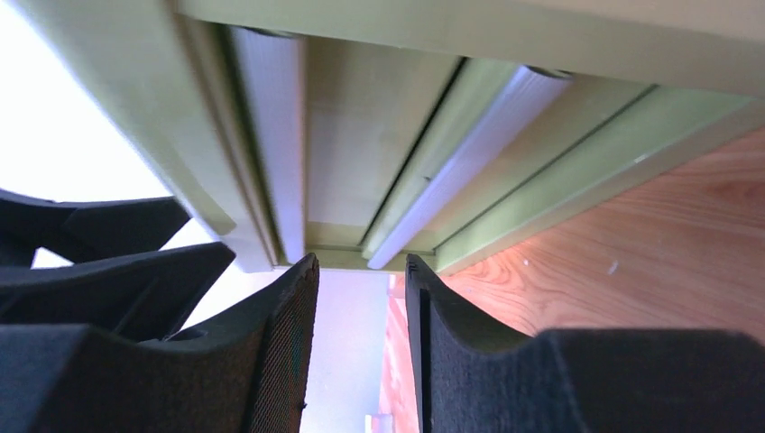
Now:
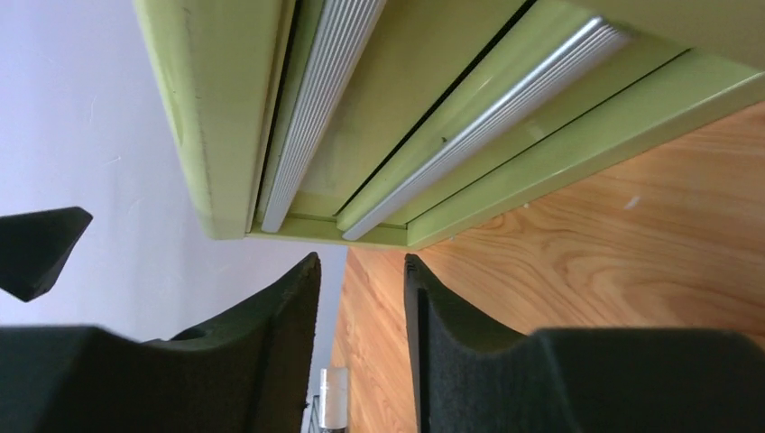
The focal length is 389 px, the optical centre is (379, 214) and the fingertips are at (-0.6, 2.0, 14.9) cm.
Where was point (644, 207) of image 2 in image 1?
[624, 274]
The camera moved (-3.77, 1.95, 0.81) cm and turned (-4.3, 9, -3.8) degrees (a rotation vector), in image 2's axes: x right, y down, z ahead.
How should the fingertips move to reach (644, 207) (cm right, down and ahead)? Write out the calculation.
In image 1: (624, 274)
Lens distortion: small
With the camera's turn undone = (624, 274) rotated by (4.3, -9, 3.8) degrees = (541, 254)
Disparity in x = 541 - 644 = -103 px
Pixels from centre = 541 - 379 = 162 px
Depth = (focal length * move right - pixels from centre * move ahead) / disparity = (389 * (-3.77) - 162 * 0.81) / (-103) = (-1466.53 - 131.22) / (-103) = -1597.75 / (-103) = 15.5 cm
Right of the camera = (x - centre x) * depth / focal length = (644 - 379) * 15.5 / 389 = 10.6 cm
Down from the camera = (y - centre y) * depth / focal length = (207 - 214) * 15.5 / 389 = -0.3 cm
From the fingertips = (right, down, depth) - fingertips = (10.6, -0.3, 15.5) - (-0.6, 2.0, 14.9) = (11.2, -2.3, 0.6) cm
Would the fingertips close on that exact spot? no
